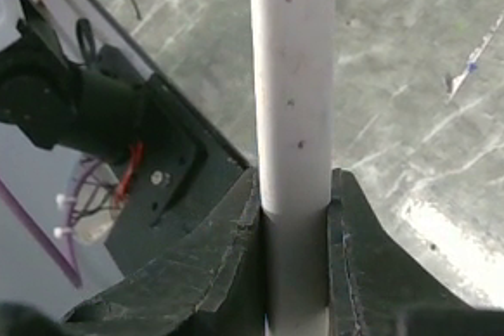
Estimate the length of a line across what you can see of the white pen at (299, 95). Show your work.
Real size ≈ 1.2 cm
Endpoints: (257, 95), (331, 95)
Size in the image = 331 − 257 = 74 px
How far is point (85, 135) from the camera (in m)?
0.507
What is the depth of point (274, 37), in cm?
10.3
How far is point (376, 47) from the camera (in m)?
0.415
